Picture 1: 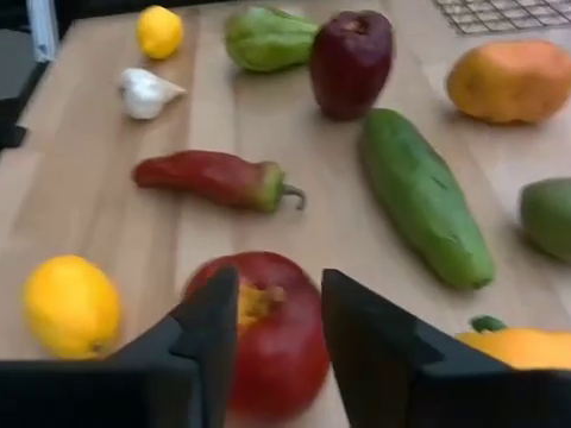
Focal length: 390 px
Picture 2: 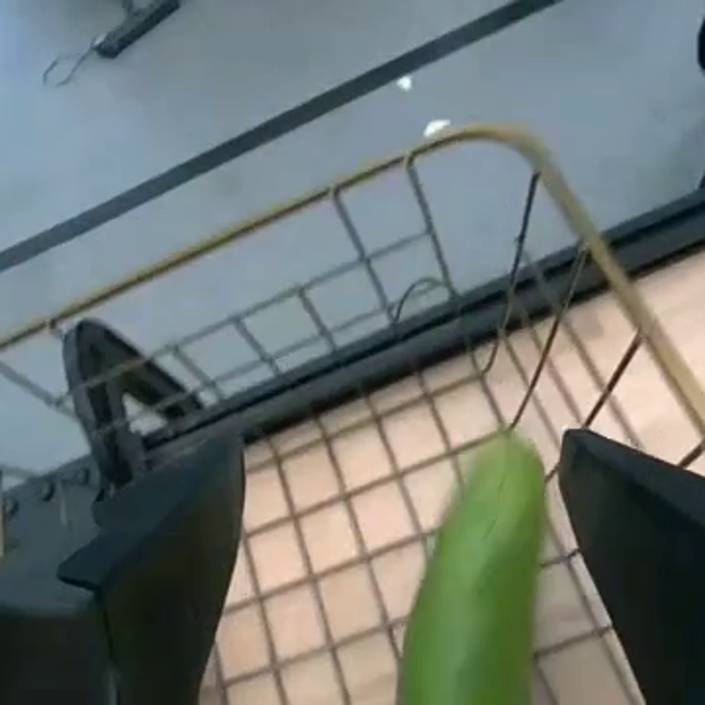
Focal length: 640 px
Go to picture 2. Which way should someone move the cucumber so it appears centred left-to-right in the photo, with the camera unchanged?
left
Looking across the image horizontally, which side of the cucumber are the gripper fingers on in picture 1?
left
